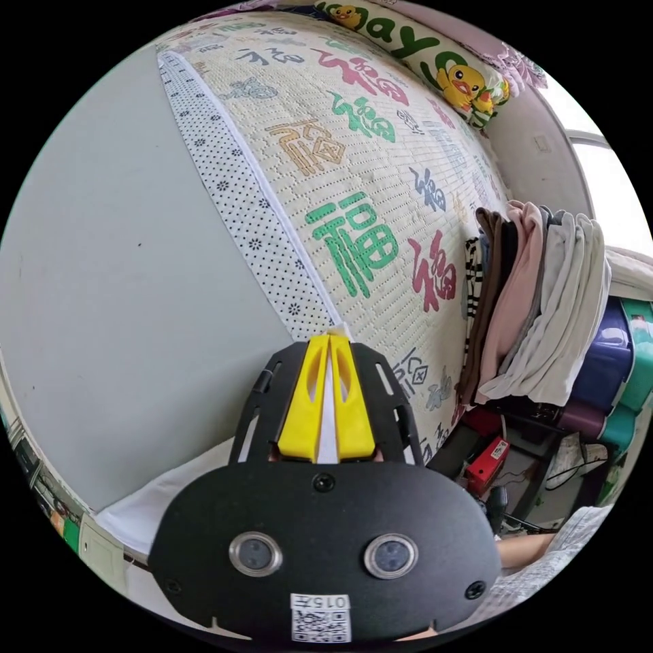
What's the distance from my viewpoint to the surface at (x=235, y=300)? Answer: about 134 millimetres
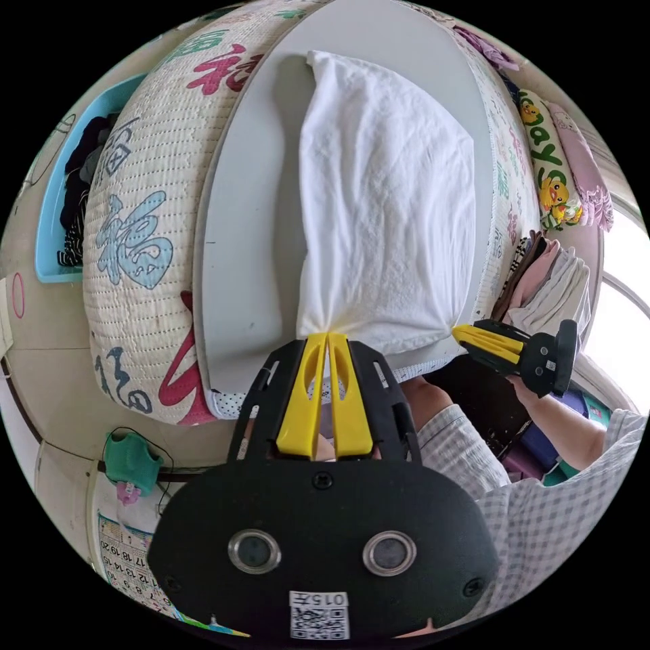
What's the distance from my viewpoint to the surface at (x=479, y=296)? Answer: about 343 millimetres
